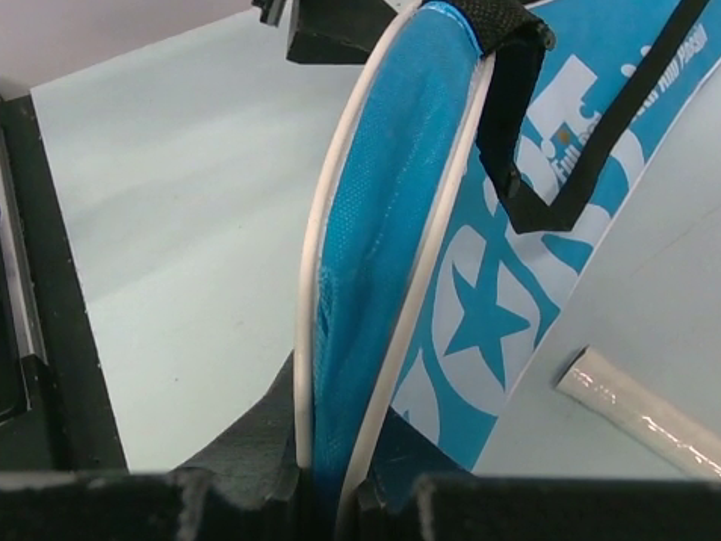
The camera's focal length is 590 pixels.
> How far is the spot at pixel 445,191 to the spot at pixel 605,189? I need it in inches.
14.5 inches
> How far is the spot at pixel 153,277 to the spot at pixel 662,218? I need it in inches.
14.3 inches
> How far is the spot at pixel 271,206 to the spot at pixel 171,225? I need it in inches.
3.1 inches
> Let me know whether the spot at pixel 171,225 is farther from the camera than 29 inches. Yes or no?
no
> Need depth of the spot at pixel 395,171 from the camera. I need it in inches.
3.8 inches
